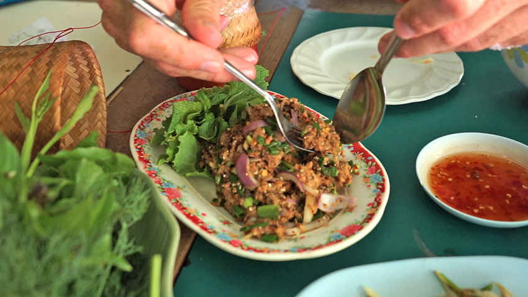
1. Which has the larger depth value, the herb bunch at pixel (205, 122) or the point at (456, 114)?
point at (456, 114)
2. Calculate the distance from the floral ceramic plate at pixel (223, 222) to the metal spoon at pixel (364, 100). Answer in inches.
6.8
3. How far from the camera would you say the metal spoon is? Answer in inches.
18.9
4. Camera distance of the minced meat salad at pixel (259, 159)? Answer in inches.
17.8
